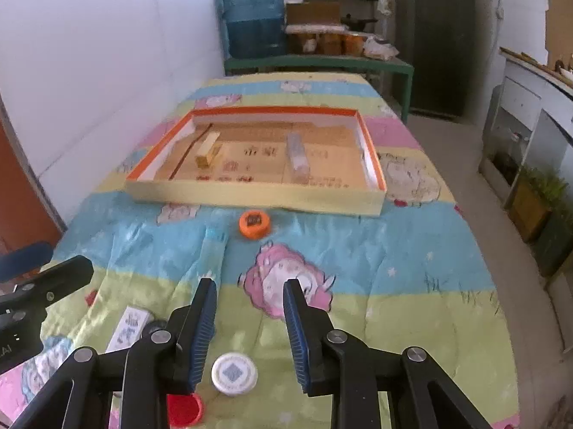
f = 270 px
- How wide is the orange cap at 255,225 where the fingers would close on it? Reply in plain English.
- The span of the orange cap at 255,225 from edge to edge is 0.031 m.
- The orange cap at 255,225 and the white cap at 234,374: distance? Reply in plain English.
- The distance separating the orange cap at 255,225 and the white cap at 234,374 is roughly 0.142 m.
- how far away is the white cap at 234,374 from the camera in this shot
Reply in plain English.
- In camera coordinates, the white cap at 234,374 has a depth of 0.151 m.
